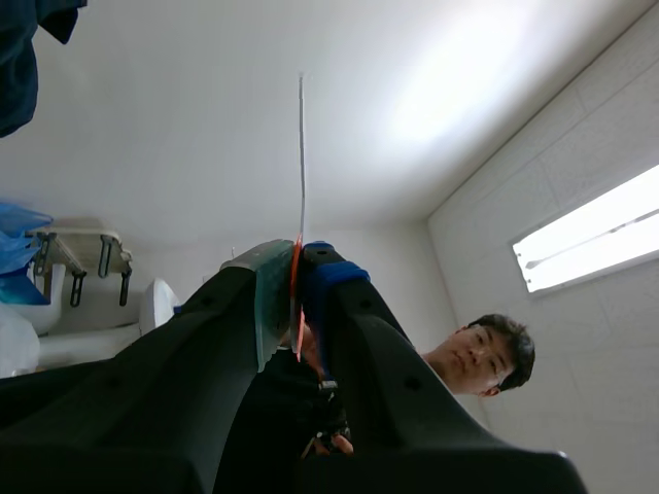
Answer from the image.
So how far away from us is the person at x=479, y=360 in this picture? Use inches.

Roughly 31.7 in.

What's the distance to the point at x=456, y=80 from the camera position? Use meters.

About 1.482 m.

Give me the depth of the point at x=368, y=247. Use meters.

Roughly 2.673 m from the viewpoint.

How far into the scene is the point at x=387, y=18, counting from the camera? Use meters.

Close to 1.159 m.

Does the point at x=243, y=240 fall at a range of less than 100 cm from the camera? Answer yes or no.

no

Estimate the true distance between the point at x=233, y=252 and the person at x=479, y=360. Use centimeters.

~192.2 cm

